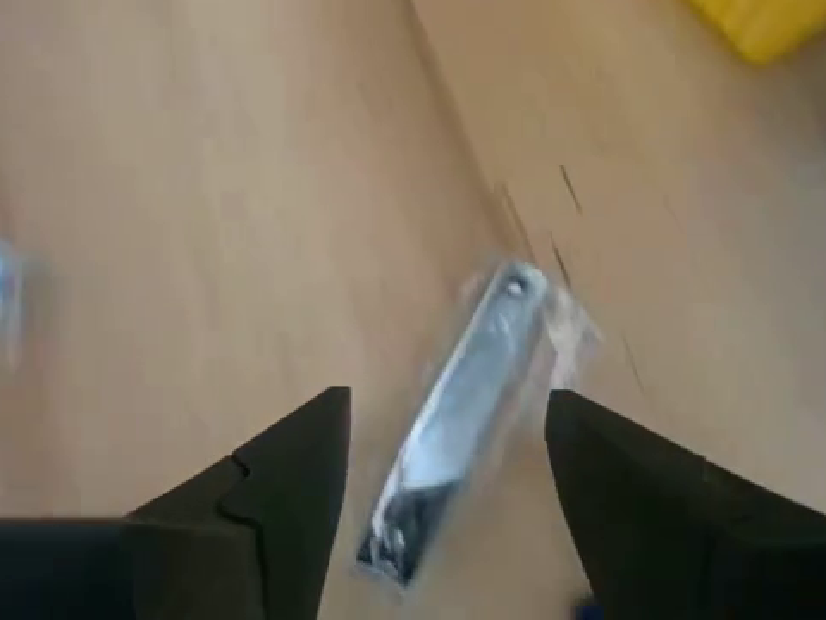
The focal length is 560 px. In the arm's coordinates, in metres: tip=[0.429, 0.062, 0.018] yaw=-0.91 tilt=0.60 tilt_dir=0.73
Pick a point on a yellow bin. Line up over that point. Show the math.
Yellow bin: pixel (758, 40)
Spot straight below the gripper: (456, 415)
Gap right in the picture ≈ 0.078 m
Gap up in the picture ≈ 0.092 m
Picture right, in the arm's axes = (cos(yaw), sin(yaw)) = (cos(-0.91), sin(-0.91)) = (0.614, -0.790)
Picture up, in the arm's axes = (-sin(yaw), cos(yaw)) = (0.790, 0.614)
Move = gap right · picture right + gap up · picture up = 0.078 · (0.614, -0.790) + 0.092 · (0.790, 0.614) = (0.121, -0.005) m
Target = tip + move = (0.429, 0.062) + (0.121, -0.005) = (0.550, 0.057) m
Distance to move = √(0.121² + (-0.005)²) = 0.121 m
Lined up before the move (within 0.02 m)? 0.121 ≥ 0.02, so no
